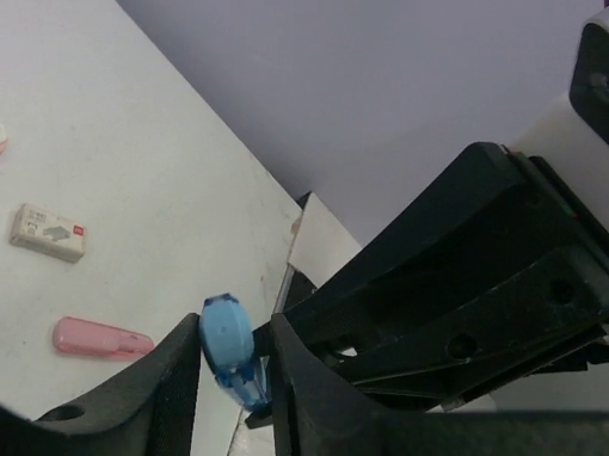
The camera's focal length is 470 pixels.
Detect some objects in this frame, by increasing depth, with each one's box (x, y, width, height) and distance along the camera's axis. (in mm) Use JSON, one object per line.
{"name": "pink plastic cap", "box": [53, 316, 101, 43], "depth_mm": 347}
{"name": "white rectangular eraser", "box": [10, 204, 76, 59], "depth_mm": 361}

